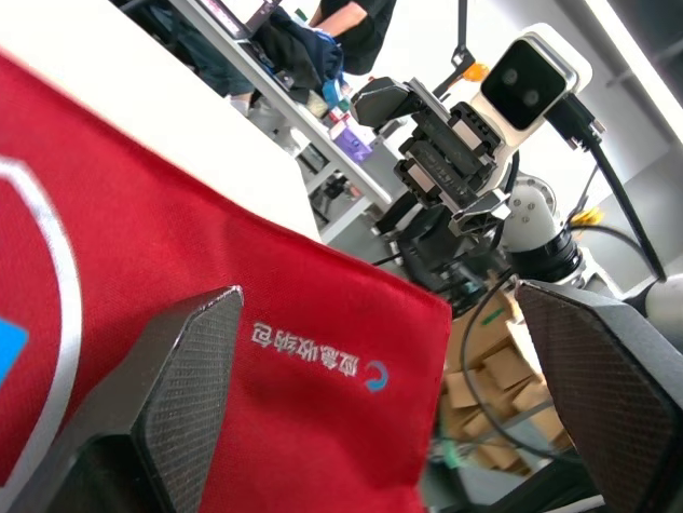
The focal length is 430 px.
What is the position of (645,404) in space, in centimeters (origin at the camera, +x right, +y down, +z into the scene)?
(4.4, 2.1, 6.0)

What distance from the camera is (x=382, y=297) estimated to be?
14.6 cm

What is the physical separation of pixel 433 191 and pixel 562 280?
0.170 meters

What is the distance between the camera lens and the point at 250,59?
121.3cm

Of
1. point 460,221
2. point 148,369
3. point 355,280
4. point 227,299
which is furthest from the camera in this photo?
point 460,221

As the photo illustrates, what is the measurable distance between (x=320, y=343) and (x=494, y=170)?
17.2 centimetres

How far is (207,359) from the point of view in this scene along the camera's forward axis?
79mm

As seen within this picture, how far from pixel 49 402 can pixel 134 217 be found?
0.153 feet

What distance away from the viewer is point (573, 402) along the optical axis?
8.0 centimetres

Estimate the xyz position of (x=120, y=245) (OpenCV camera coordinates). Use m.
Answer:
(-0.053, -0.003, 0.100)

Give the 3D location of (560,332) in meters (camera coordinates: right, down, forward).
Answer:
(0.044, 0.015, 0.084)

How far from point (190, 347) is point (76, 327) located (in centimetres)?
3.3

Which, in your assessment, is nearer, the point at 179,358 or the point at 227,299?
the point at 179,358

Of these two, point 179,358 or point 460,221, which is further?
point 460,221

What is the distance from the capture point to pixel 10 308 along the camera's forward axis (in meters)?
0.080

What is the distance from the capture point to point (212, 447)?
0.079 meters

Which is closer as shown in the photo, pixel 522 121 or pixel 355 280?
pixel 355 280

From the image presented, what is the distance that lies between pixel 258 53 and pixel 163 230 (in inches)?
48.91

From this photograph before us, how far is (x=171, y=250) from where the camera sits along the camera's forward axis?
0.357 ft

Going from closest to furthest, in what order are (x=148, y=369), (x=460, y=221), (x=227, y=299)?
(x=148, y=369)
(x=227, y=299)
(x=460, y=221)

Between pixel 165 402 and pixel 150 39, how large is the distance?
1.821ft

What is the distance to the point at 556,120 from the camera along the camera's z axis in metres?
0.238

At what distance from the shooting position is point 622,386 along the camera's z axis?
6.5 centimetres
